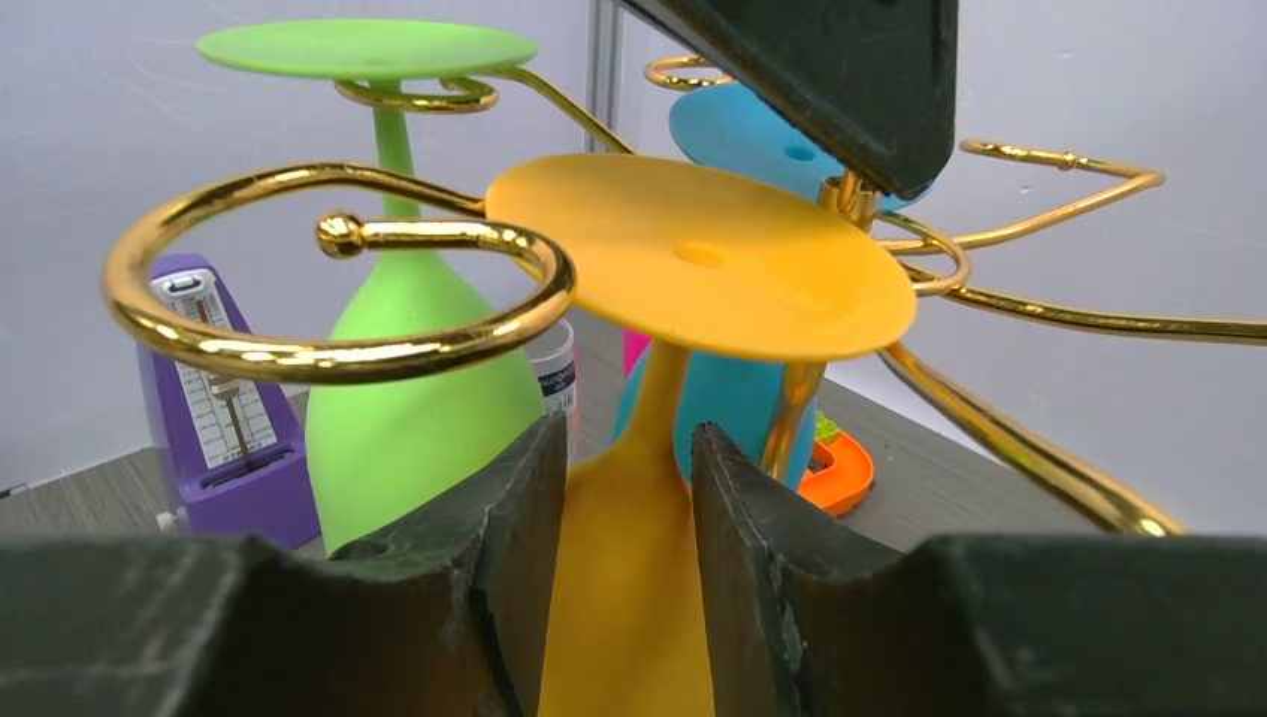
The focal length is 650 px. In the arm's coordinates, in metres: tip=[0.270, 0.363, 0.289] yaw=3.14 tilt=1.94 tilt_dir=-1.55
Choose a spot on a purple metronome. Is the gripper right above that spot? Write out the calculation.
Purple metronome: pixel (226, 429)
Spot straight below the gripper: (623, 433)
Gap right in the picture ~ -0.249 m
Gap up in the picture ~ 0.216 m
Picture right, in the arm's axes = (cos(yaw), sin(yaw)) = (cos(3.14), sin(3.14)) = (-1.000, 0.002)
Picture up, in the arm's axes = (-sin(yaw), cos(yaw)) = (-0.002, -1.000)
Move = gap right * picture right + gap up * picture up = -0.249 * (-1.000, 0.002) + 0.216 * (-0.002, -1.000) = (0.249, -0.216) m
New position = tip + move = (0.270, 0.363) + (0.249, -0.216) = (0.519, 0.147) m
Distance to move = sqrt(0.249**2 + (-0.216)**2) = 0.330 m
Lined up (within 0.02 m)? 0.330 >= 0.02, so no
